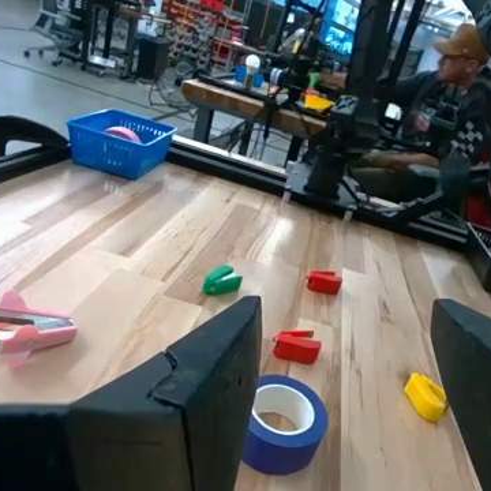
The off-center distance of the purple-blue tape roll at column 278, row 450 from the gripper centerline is 31 millimetres left.
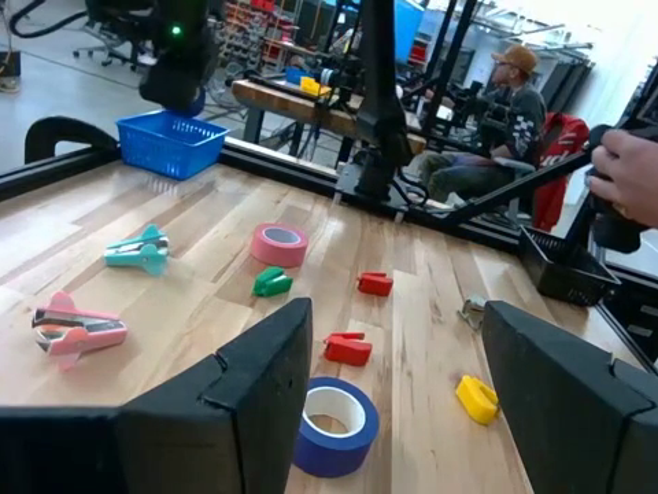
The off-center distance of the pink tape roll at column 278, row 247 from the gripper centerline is 105 millimetres left.
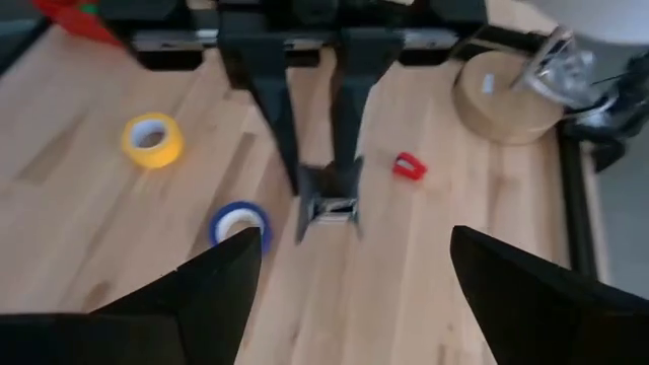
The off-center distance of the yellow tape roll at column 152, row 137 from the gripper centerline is 226 millimetres left.
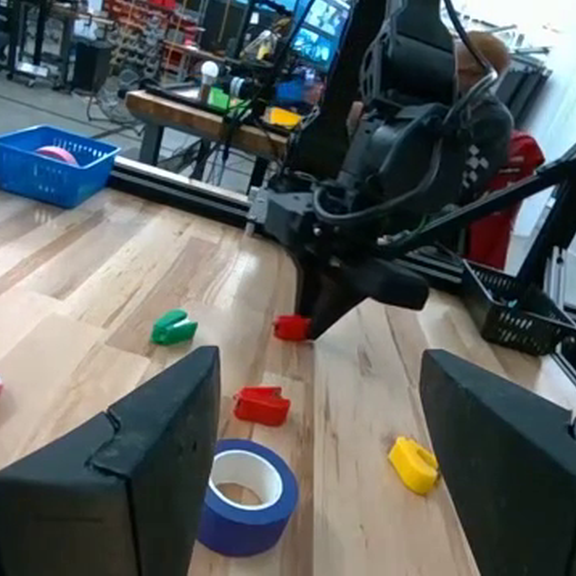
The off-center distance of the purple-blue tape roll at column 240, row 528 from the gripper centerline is 31 millimetres left.
